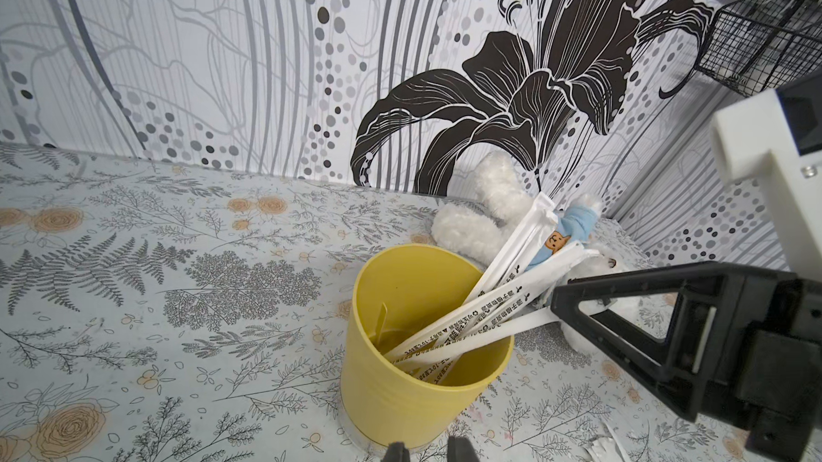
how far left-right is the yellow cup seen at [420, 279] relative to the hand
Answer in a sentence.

My estimate is 0.003 meters left.

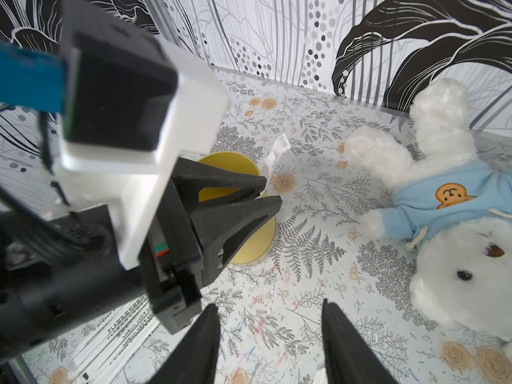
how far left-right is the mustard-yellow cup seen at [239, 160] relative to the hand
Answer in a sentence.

My estimate is 0.045 meters left.

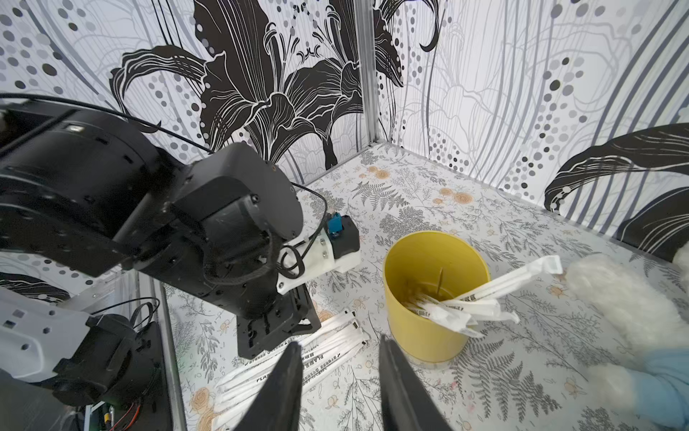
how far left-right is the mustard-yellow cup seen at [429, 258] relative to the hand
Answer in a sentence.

My estimate is 0.122 meters right.

